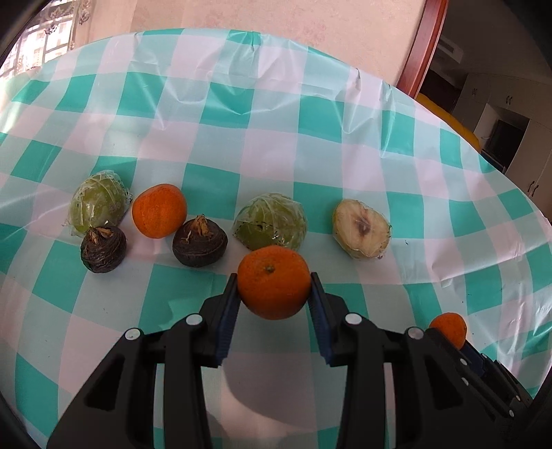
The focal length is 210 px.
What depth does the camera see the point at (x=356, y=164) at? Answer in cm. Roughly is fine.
Roughly 23 centimetres.

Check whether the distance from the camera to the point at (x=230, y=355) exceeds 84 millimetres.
yes

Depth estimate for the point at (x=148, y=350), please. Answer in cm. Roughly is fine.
It's 6 centimetres away.

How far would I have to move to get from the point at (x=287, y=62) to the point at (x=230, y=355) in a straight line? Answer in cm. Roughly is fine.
Just about 28 centimetres.

